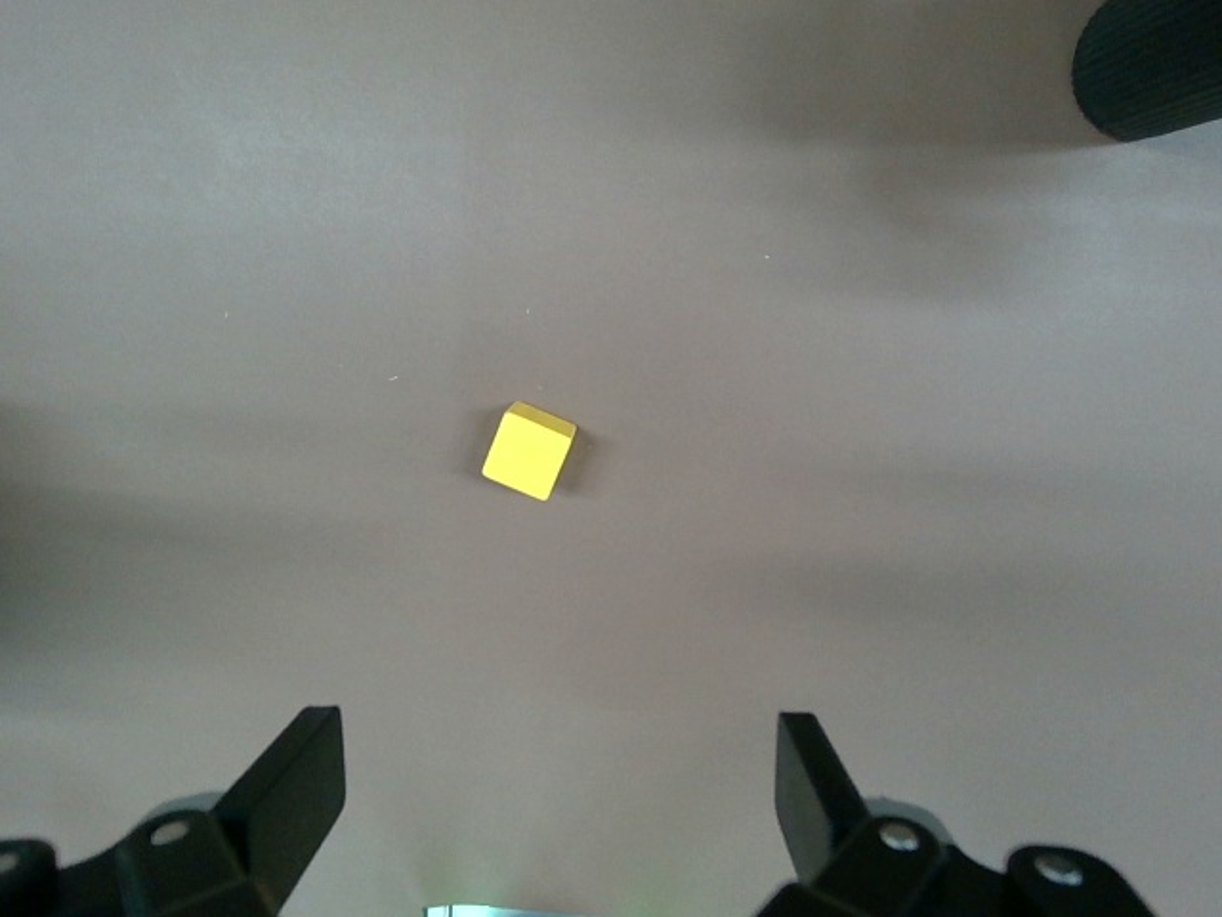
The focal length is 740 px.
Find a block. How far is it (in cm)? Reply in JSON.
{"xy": [527, 449], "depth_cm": 51.1}
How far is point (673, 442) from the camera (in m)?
0.56
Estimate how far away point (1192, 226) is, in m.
0.51
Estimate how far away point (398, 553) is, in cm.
58.6
